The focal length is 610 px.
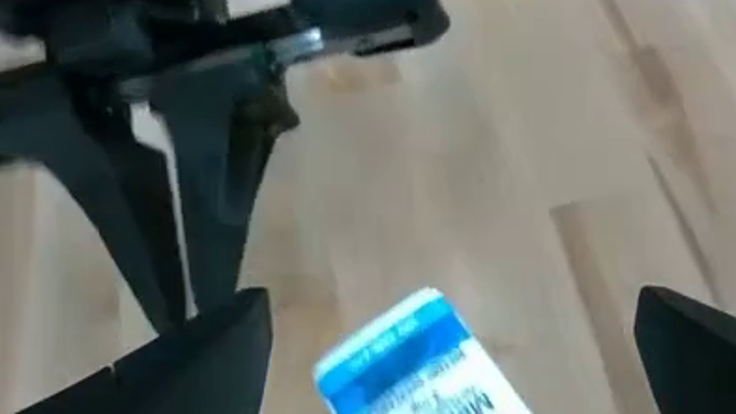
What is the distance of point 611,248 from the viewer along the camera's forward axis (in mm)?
222

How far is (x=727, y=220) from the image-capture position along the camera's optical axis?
217 millimetres

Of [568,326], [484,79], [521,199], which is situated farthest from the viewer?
[484,79]

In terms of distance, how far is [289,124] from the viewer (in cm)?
23.2

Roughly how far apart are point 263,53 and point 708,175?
17.1 cm

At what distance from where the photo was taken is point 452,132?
0.857 ft

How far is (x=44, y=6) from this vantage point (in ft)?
0.583

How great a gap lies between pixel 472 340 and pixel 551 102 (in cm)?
12.2

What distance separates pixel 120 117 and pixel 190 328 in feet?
0.454

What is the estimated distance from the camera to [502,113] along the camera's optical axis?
260mm

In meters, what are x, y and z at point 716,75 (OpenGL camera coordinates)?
(0.145, 0.055, -0.246)

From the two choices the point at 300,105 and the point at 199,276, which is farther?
the point at 300,105

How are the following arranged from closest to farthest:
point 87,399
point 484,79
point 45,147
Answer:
point 87,399
point 45,147
point 484,79

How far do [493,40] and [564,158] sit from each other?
0.232ft

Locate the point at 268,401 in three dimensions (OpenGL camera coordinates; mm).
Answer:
(-36, -71, -224)

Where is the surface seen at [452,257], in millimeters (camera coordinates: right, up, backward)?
(33, -19, -235)

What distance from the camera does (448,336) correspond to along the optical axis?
0.602ft

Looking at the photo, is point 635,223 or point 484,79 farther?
point 484,79

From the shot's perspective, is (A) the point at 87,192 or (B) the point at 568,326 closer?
(A) the point at 87,192

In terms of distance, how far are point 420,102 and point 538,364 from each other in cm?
12.5

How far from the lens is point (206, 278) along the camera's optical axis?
184mm

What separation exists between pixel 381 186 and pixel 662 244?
112 millimetres

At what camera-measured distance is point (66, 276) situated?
270 millimetres
